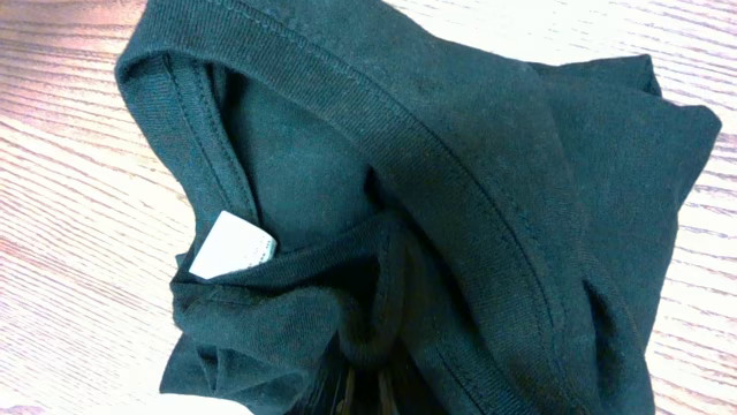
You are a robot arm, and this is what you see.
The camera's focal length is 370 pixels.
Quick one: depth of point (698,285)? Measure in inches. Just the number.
6.9
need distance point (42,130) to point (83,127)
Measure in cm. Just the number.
3.0
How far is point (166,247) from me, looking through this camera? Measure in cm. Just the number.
21.7
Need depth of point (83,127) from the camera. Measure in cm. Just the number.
22.5
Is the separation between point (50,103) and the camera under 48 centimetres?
yes
